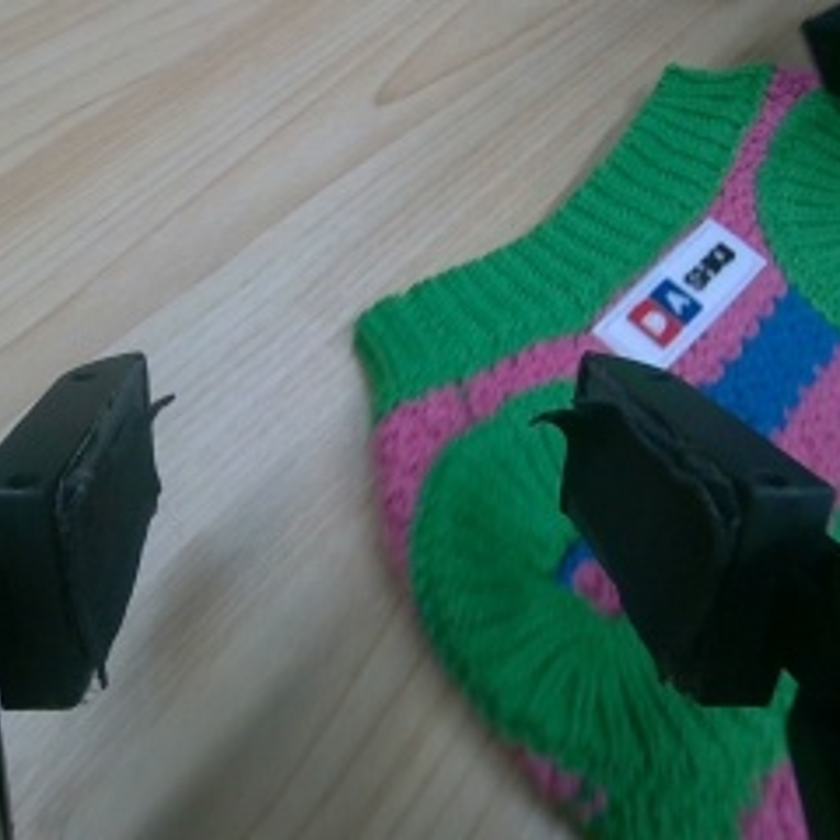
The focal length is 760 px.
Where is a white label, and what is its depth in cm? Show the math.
Location: (701, 274)
Endpoints: (654, 271), (708, 325)
Size in pixels = sqrt((708 - 654)^2 + (325 - 271)^2) = 76 px
Actual size: about 1.5 cm
Depth = focal length * actual size / size in pixels = 760 * 1.5 / 76 = 15.0 cm
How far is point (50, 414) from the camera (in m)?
0.088
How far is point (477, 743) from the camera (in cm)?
11.2
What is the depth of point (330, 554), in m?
0.124
